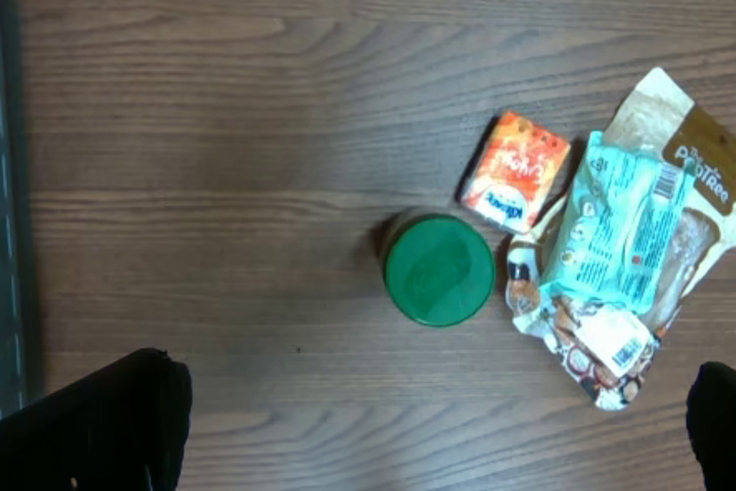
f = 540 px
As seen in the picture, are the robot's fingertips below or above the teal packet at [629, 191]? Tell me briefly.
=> In the picture, the robot's fingertips are below the teal packet at [629, 191].
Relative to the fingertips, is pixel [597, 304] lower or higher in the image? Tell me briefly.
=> In the image, pixel [597, 304] appears higher than the fingertips.
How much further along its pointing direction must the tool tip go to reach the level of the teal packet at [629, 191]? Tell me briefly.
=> Something like 10 inches.
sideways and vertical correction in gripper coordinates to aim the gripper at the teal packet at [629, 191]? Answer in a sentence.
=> You'd move 5 inches right and 4 inches down.
